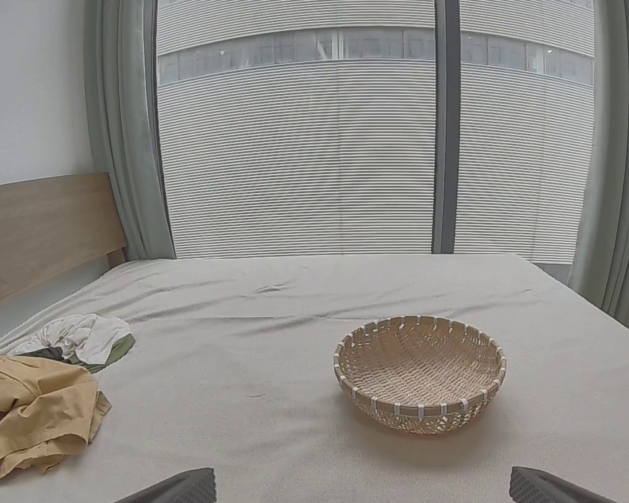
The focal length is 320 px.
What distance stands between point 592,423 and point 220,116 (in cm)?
176.7

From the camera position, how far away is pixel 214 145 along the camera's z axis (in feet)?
5.175

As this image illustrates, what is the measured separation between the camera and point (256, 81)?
149.5 cm

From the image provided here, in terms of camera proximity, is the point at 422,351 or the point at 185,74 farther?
the point at 185,74

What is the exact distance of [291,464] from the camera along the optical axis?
362mm

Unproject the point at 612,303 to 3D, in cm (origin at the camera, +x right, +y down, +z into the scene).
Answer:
(147.6, 19.6, 117.2)

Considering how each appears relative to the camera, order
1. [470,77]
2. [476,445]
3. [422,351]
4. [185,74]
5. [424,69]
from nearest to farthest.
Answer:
[476,445] < [422,351] < [470,77] < [424,69] < [185,74]

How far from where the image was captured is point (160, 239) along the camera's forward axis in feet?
5.231

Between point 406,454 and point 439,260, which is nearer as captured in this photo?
point 406,454

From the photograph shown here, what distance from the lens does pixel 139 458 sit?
1.265 feet

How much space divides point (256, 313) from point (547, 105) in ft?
4.966

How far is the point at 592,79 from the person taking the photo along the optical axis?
3.662 ft

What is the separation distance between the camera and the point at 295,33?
1.424 metres

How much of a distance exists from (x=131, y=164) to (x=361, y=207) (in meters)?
1.126

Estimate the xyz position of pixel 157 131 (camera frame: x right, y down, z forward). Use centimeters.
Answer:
(-81.0, -63.2, 158.0)

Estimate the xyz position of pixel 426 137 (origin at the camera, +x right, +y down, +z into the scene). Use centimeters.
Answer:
(50.9, -55.2, 144.7)

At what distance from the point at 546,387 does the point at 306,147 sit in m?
1.386

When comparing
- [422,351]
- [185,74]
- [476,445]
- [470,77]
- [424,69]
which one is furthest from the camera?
[185,74]

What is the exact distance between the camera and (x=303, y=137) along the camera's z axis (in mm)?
1519

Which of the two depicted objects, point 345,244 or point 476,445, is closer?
point 476,445

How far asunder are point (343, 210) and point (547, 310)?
102.4 centimetres

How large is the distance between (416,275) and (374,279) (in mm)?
159

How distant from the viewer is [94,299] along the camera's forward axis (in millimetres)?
1087
